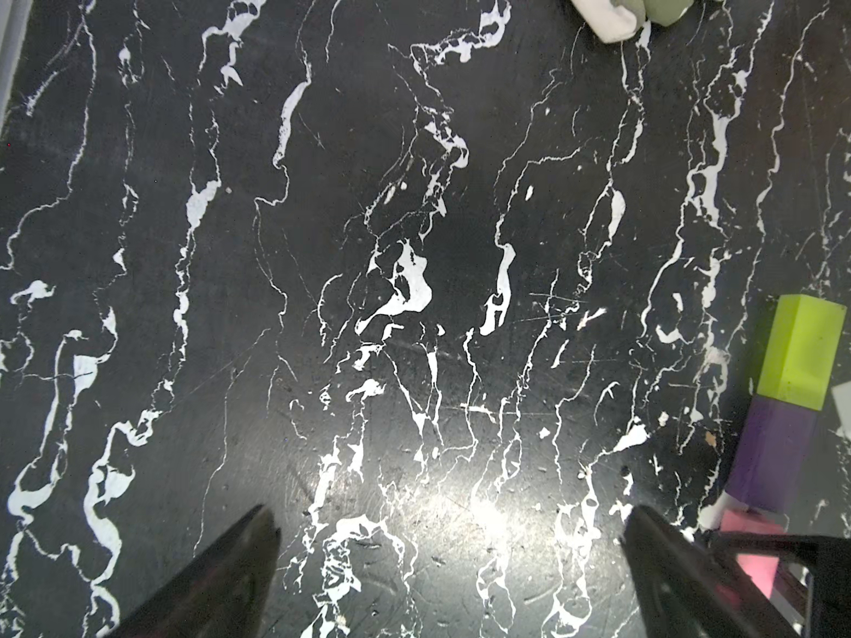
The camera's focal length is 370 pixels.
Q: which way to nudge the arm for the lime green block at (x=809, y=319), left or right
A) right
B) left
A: A)
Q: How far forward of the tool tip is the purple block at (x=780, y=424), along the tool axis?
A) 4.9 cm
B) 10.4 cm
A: B)
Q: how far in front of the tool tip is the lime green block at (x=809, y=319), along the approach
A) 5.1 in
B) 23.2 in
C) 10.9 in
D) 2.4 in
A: A)
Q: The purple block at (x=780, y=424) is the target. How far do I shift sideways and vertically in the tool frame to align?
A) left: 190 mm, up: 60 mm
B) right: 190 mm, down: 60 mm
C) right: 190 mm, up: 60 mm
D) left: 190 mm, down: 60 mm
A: B)
